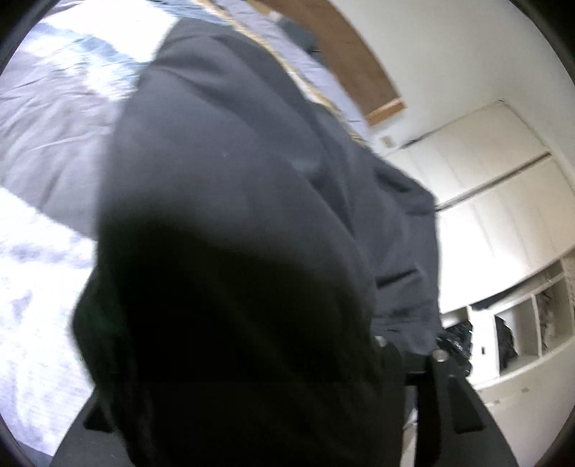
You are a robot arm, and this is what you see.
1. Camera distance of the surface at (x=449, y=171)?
Roughly 1.46 metres
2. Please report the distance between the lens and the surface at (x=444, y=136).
Roughly 1.56 metres
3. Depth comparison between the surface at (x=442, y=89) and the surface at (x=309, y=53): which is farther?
The surface at (x=442, y=89)
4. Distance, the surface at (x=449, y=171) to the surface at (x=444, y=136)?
Roughly 0.45 metres
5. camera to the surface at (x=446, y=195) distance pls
Roughly 1.44 metres
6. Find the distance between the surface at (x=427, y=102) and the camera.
Roughly 1.41 metres
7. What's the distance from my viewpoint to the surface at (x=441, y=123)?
Roughly 1.58 metres
